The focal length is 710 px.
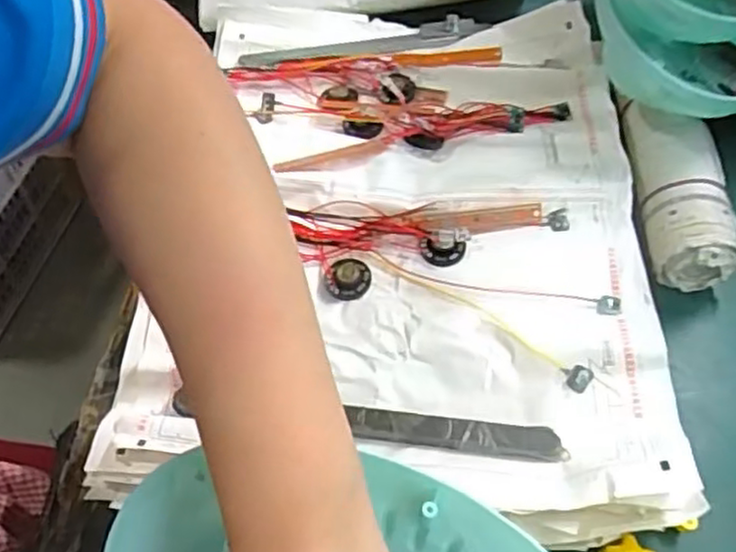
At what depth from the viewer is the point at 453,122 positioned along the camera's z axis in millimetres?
480

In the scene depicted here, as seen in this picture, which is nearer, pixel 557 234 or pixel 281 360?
pixel 281 360

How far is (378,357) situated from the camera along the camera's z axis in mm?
399

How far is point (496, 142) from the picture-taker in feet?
1.570

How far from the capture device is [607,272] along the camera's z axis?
1.374ft

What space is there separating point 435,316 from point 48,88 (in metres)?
0.245

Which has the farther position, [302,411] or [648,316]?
[648,316]

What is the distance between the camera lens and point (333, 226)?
0.434 meters

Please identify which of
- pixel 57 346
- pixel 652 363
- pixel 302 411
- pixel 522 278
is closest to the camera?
pixel 302 411

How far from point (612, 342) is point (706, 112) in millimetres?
152

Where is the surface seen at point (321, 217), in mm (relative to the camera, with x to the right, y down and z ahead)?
(-29, -36, 434)

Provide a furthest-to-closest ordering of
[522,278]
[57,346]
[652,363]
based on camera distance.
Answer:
[57,346]
[522,278]
[652,363]

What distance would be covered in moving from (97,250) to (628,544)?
123.7 cm

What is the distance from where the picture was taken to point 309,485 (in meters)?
0.236

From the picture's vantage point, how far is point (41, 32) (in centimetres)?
22.9

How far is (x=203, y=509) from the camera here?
0.971ft

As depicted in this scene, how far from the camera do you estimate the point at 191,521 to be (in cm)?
29.2

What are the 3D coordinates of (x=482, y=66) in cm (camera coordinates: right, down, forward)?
(8.2, -15.1, 51.1)

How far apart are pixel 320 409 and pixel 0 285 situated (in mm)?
1119

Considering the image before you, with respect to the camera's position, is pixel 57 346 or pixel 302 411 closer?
pixel 302 411

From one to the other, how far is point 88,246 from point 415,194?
3.594 feet

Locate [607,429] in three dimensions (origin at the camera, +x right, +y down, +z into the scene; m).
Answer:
(0.122, 0.079, 0.365)

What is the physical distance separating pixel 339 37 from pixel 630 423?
0.380 metres
